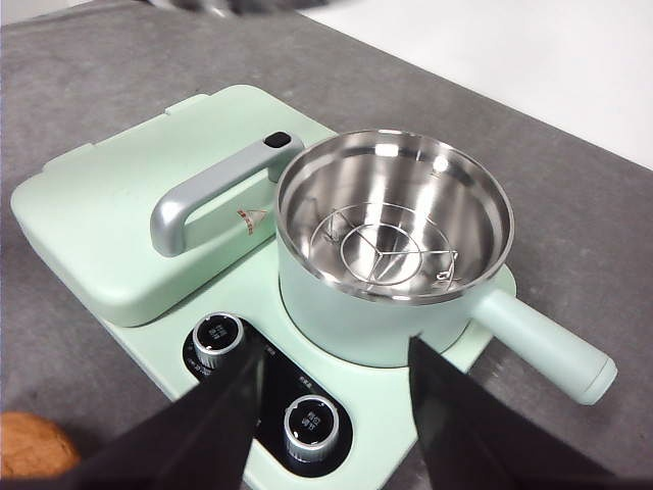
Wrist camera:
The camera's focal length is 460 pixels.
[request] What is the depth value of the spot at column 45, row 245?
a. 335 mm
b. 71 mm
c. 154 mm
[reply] a
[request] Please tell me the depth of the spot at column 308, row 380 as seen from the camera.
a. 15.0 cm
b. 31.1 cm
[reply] b
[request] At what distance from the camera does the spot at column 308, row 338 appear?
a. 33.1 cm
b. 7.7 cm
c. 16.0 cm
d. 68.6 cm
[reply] a
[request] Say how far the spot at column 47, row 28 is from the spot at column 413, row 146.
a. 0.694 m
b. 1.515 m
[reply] a
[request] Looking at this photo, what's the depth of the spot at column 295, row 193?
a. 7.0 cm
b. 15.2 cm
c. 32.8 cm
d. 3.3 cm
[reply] c
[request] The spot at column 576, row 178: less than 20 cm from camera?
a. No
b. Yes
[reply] a
